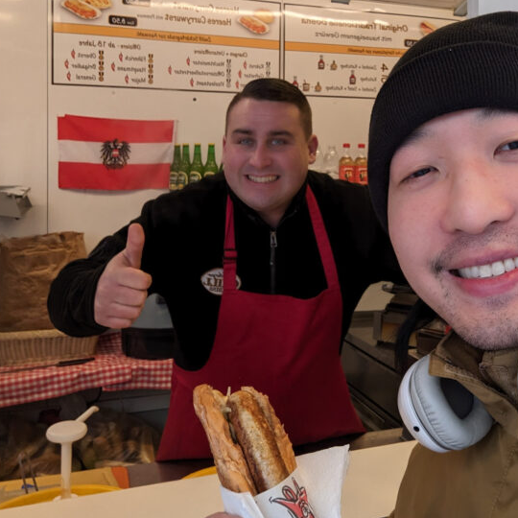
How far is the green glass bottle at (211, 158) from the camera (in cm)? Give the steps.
Edges: (211, 143), (211, 175)
Actual span ≈ 20.7 cm
Span in pixels = 175 - 143 = 32 px
Focal length ≈ 600 px
Depth = focal length · actual span / span in pixels = 600 · 20.7 / 32 = 388.1 cm
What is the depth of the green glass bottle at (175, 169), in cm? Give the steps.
Edges: (177, 144), (173, 190)
Actual span ≈ 28.7 cm
Span in pixels = √((177 - 173)² + (190 - 144)²) = 46 px
Depth = focal length · actual span / span in pixels = 600 · 28.7 / 46 = 374.3 cm
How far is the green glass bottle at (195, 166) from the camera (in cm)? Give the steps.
Edges: (199, 143), (195, 182)
Actual span ≈ 24.5 cm
Span in pixels = √((199 - 195)² + (182 - 143)²) = 39 px
Depth = focal length · actual span / span in pixels = 600 · 24.5 / 39 = 376.9 cm
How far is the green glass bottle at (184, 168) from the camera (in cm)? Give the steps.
Edges: (185, 144), (183, 187)
Actual span ≈ 27.2 cm
Span in pixels = √((185 - 183)² + (187 - 144)²) = 43 px
Depth = focal length · actual span / span in pixels = 600 · 27.2 / 43 = 379.5 cm
